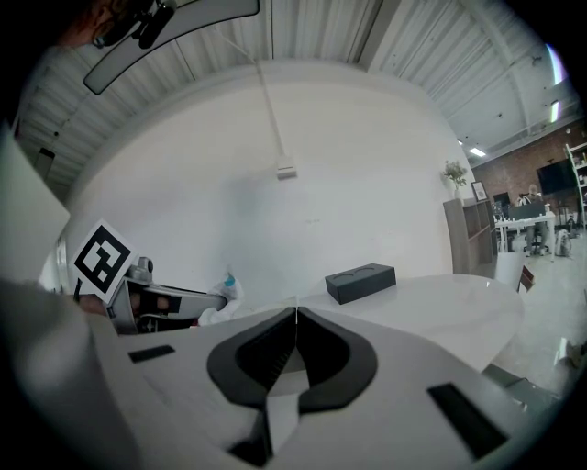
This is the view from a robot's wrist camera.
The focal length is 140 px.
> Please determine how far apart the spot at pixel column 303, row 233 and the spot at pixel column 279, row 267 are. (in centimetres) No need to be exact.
18 centimetres
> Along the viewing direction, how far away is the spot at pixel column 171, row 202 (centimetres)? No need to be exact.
57 centimetres
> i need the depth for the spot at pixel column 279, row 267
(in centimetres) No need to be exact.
57 centimetres
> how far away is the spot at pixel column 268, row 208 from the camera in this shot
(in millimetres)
586 millimetres
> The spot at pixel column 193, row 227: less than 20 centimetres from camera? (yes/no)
No
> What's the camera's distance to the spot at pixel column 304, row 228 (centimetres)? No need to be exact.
59 centimetres
